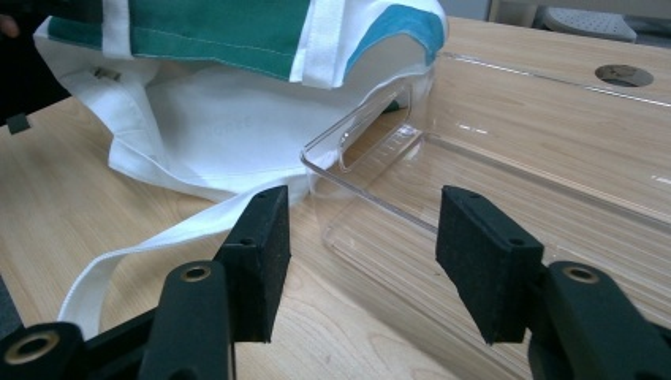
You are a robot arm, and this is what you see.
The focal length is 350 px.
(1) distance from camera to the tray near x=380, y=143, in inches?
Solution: I'd estimate 12.6 in.
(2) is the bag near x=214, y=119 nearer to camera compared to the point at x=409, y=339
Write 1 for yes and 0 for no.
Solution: 0
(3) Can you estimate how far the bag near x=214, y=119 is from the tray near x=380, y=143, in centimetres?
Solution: Roughly 16.4 cm.
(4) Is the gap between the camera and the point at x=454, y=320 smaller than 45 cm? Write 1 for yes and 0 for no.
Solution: 1
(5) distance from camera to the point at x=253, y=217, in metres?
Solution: 0.084 m.
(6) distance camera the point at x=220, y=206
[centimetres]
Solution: The point at x=220, y=206 sits about 24.4 cm away.
